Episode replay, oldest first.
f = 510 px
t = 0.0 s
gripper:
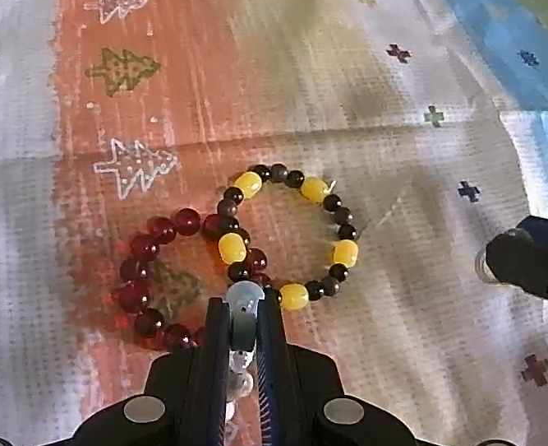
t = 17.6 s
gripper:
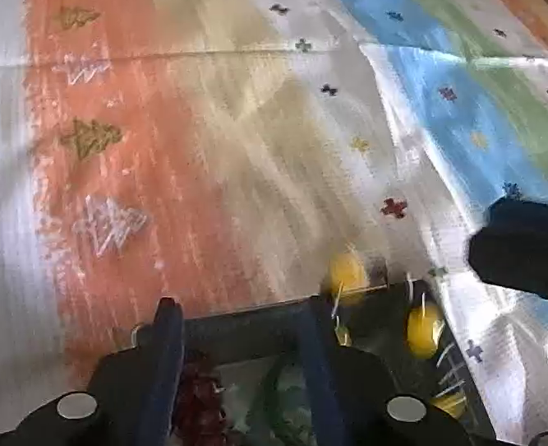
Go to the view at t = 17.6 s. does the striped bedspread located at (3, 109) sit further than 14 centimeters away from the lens yes
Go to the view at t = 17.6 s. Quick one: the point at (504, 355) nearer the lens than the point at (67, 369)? no
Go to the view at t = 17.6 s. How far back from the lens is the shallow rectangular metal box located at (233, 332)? approximately 21.5 centimeters
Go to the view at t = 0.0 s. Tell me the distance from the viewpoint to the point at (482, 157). approximately 31.4 centimeters
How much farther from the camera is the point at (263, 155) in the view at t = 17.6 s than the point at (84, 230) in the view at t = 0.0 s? 11.7 centimeters
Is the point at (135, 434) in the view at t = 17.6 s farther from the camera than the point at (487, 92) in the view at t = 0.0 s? no
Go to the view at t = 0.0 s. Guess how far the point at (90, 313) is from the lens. approximately 21.2 centimeters
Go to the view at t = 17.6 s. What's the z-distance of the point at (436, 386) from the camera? approximately 22.2 centimeters
